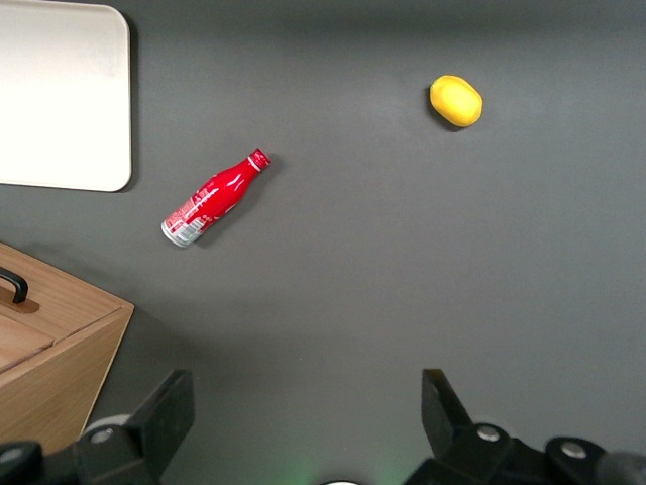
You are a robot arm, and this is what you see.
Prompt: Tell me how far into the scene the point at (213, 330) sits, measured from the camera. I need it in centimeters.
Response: Roughly 63 cm from the viewpoint.

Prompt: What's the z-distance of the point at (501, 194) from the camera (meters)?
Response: Roughly 0.59 m.

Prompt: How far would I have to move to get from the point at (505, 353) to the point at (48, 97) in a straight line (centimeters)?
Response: approx 82 cm

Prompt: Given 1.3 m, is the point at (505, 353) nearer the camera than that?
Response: yes

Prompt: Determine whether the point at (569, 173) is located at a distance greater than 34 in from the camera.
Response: no

